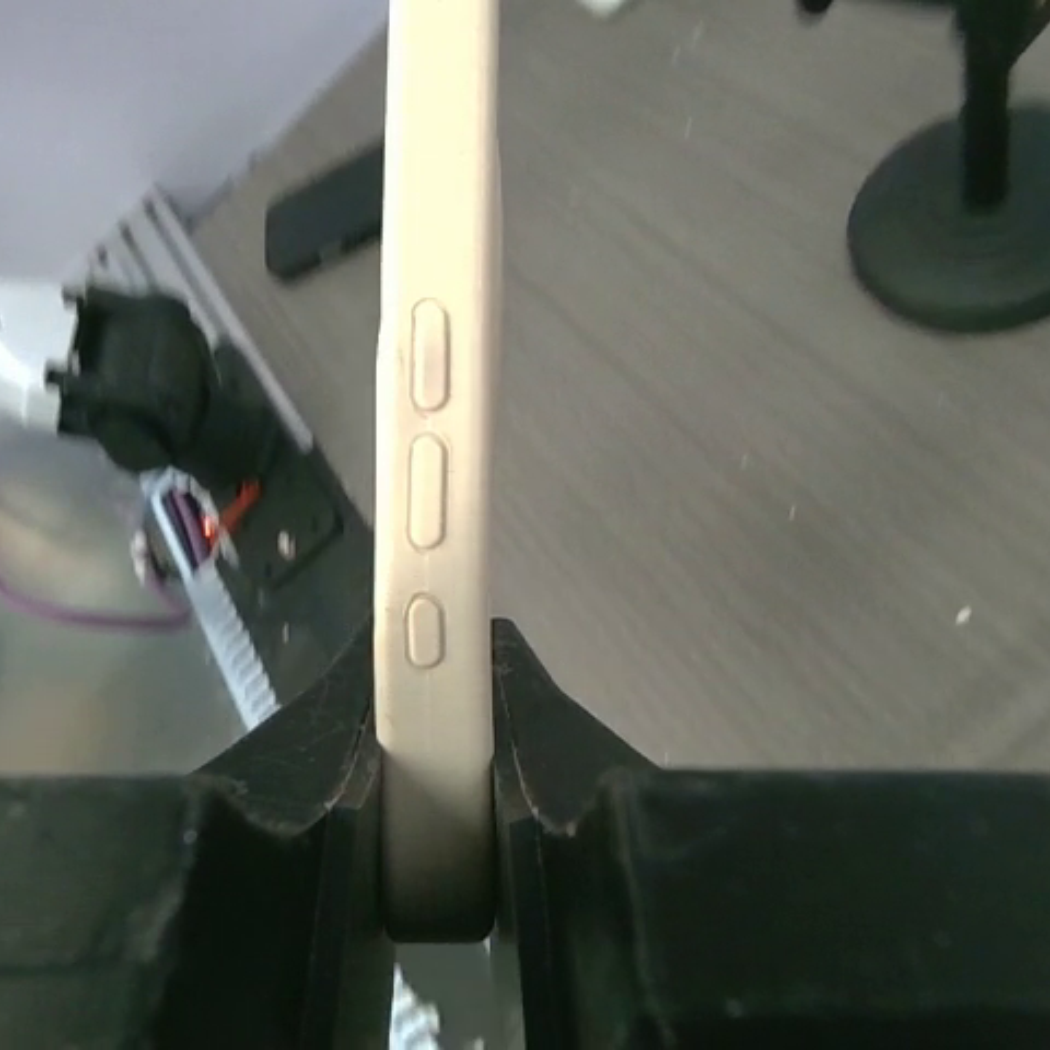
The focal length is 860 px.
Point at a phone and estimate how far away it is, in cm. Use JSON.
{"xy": [442, 252], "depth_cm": 8.7}
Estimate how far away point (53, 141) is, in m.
0.66
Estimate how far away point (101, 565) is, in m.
0.61
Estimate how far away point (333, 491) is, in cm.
51.8
